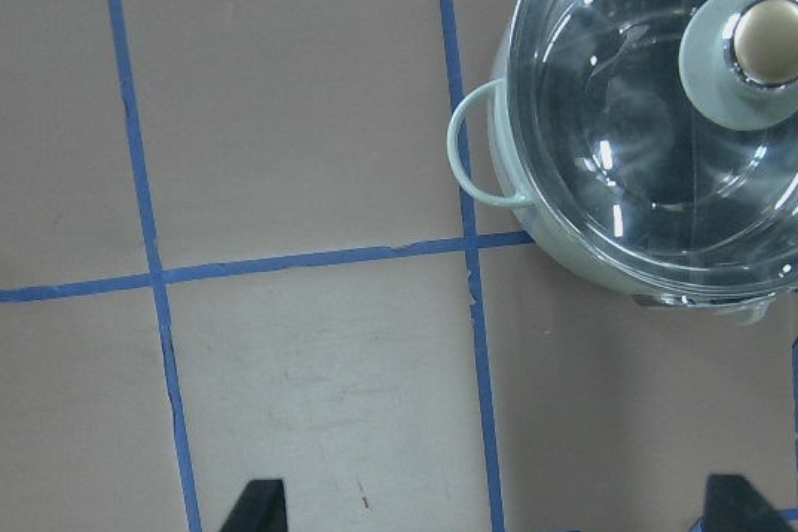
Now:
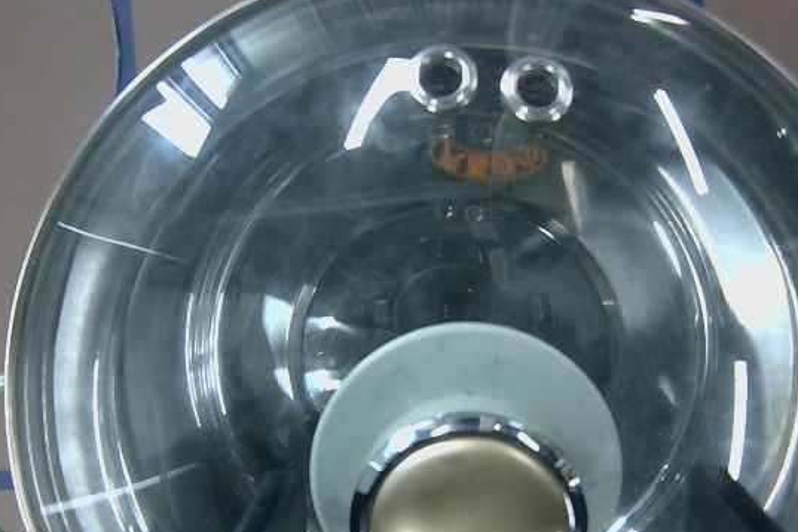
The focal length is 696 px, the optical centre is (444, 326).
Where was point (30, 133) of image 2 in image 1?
[388, 24]
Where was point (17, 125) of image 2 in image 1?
[380, 21]
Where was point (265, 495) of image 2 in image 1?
on the gripper
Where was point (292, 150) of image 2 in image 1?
out of view
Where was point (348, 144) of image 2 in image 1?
out of view
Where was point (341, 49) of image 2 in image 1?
out of view
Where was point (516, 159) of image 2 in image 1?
out of view
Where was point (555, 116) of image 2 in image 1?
out of view
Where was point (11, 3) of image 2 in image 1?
out of view
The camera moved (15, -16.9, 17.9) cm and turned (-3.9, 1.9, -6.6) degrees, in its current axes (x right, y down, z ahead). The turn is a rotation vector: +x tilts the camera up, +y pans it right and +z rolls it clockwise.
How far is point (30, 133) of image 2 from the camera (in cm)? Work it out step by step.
Same point in image 1: (388, 24)
Lens distortion: small
Without the rotation = (388, 24) rotated by (3.9, -1.9, 6.6) degrees = (402, -41)
Parallax in x = 402 - 30 = 372 px
Pixels from centre = 402 - 444 = -42 px
Depth = (focal length × move right - pixels from centre × move ahead) / parallax = (696 × 15 - (-42) × 17.9) / 372 = (10440 - (-751.8)) / 372 = 11191.8 / 372 = 30.1 cm
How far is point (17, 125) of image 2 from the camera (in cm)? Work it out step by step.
Same point in image 1: (380, 21)
Lens distortion: small
Without the rotation = (380, 21) rotated by (3.9, -1.9, 6.6) degrees = (394, -45)
Parallax in x = 394 - 17 = 377 px
Pixels from centre = 394 - 444 = -50 px
Depth = (focal length × move right - pixels from centre × move ahead) / parallax = (696 × 15 - (-50) × 17.9) / 377 = (10440 - (-895)) / 377 = 11335 / 377 = 30.1 cm
